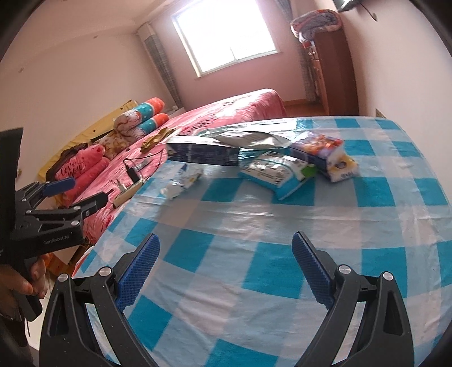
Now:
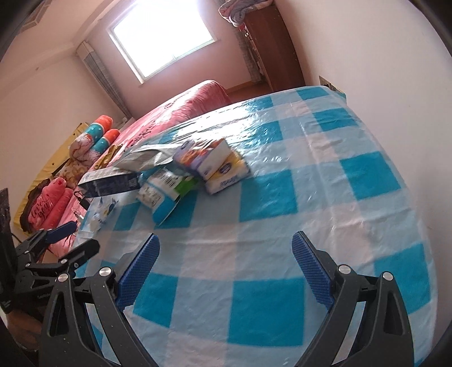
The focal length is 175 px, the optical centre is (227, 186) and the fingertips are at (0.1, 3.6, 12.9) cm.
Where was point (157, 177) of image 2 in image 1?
[278, 157]
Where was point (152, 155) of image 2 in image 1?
[262, 137]
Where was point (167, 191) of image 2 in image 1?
[295, 171]
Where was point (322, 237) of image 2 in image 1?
[410, 223]
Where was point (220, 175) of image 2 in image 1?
[338, 169]
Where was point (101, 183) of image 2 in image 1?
[197, 149]
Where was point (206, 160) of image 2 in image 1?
[333, 153]
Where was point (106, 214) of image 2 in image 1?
[192, 182]
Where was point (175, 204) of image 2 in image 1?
[299, 184]
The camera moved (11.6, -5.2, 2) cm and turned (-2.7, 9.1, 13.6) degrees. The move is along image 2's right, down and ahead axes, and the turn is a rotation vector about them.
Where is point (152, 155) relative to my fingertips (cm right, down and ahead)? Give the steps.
Same point in image 1: (262, 137)
Lens distortion: too large to triangulate
Depth by eye ≈ 26.7 cm
Right of the camera ≈ -12.3 cm
Down from the camera ≈ -5.3 cm
Offset = (right, down, depth) − fingertips = (-12.3, -5.3, 26.7) − (0.1, 3.6, 12.9) = (-12.4, -8.9, 13.8) cm
Would the fingertips close on that exact spot? no
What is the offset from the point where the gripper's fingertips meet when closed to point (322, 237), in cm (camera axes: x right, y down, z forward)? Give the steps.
Same point in image 1: (410, 223)
Lens distortion: too large to triangulate
Depth by eye ≈ 12.0 cm
Right of the camera ≈ 7.6 cm
Down from the camera ≈ 4.0 cm
Offset = (right, down, depth) − fingertips = (7.6, 4.0, 12.0) − (0.1, 3.6, 12.9) = (7.5, 0.4, -0.9) cm
Would the fingertips close on that exact spot? no
